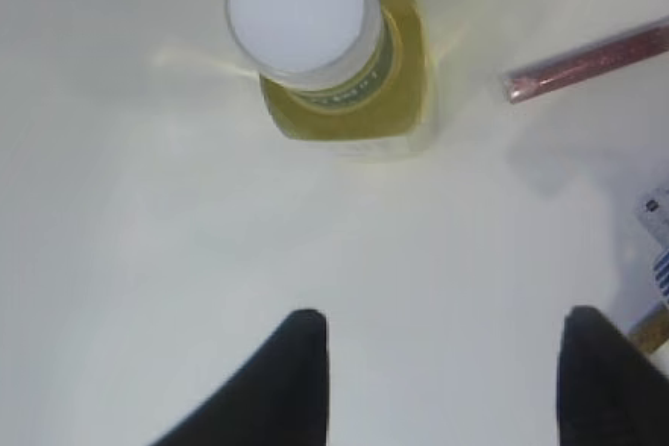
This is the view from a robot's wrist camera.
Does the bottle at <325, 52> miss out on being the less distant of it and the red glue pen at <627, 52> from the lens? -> no
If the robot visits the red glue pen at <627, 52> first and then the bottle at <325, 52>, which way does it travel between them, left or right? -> left
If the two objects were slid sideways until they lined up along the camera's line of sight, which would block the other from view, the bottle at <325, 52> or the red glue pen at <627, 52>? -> the bottle
